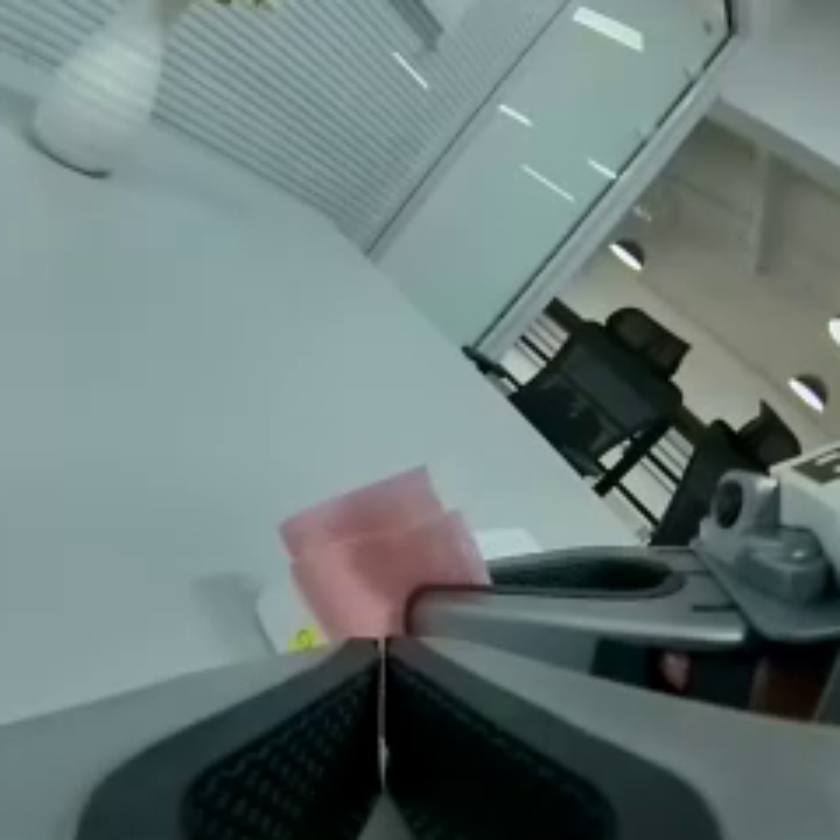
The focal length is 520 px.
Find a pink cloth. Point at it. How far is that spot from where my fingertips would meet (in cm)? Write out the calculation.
Where the fingertips would meet: pixel (430, 622), depth ≈ 11.0 cm
Pink cloth: pixel (379, 540), depth ≈ 17.5 cm
Ahead = object depth − fingertip depth = 17.5 − 11.0 = 6.5 cm
Right of the fingertips ≈ -1.3 cm
Down from the fingertips ≈ 0.1 cm
Distance = √(ahead² + right² + down²) = √(6.5² + (-1.3)² + 0.1²) = 6.6 cm
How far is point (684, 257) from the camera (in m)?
4.12
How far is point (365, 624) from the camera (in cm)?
17.0
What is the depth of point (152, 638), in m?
0.15
